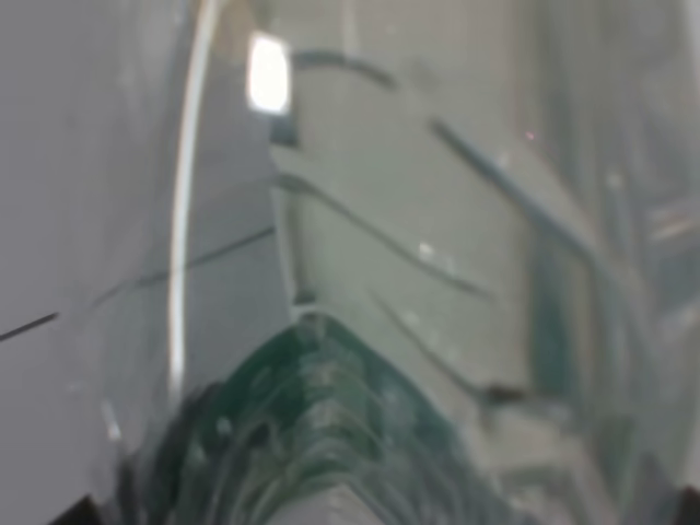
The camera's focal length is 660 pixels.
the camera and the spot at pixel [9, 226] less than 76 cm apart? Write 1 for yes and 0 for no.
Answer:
1
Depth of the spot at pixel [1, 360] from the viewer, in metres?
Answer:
about 0.391 m
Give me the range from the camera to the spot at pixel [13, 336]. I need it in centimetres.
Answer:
about 39.3 cm
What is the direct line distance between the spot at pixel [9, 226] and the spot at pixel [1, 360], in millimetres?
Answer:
about 78 mm
